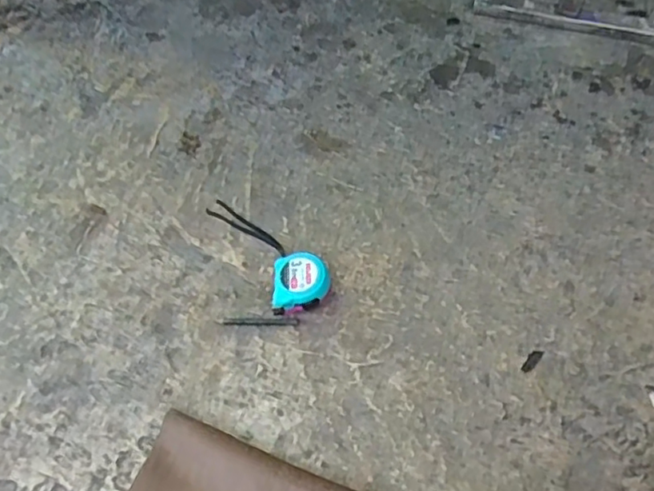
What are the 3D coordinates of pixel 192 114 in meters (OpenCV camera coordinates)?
(-0.172, -0.167, 0.781)

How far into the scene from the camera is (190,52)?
2.756 feet

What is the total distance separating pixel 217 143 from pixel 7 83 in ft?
1.008

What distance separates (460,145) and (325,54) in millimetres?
229

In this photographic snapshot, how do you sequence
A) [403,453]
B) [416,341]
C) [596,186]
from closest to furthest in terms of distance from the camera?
[403,453] < [416,341] < [596,186]

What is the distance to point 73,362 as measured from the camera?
61.6 centimetres

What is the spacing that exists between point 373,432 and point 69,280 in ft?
1.190

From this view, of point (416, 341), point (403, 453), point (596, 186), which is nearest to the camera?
point (403, 453)

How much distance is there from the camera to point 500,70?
0.794 meters

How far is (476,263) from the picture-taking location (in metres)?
0.652

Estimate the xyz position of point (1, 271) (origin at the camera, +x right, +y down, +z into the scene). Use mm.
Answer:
(-355, 28, 669)

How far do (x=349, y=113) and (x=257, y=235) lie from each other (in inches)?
8.23

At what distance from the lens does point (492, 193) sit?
27.32 inches

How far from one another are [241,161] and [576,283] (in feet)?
1.320

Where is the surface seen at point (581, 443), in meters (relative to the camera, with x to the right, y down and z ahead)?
(0.231, 0.179, 0.554)

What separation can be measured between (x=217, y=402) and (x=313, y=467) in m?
0.110

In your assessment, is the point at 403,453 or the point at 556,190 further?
the point at 556,190

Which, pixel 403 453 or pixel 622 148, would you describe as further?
pixel 622 148

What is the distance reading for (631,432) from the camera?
0.555 metres

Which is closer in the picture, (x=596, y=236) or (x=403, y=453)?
(x=403, y=453)

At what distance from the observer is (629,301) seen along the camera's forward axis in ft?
2.027

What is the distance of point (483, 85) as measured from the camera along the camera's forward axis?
781mm

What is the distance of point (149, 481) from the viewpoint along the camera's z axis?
1.799ft
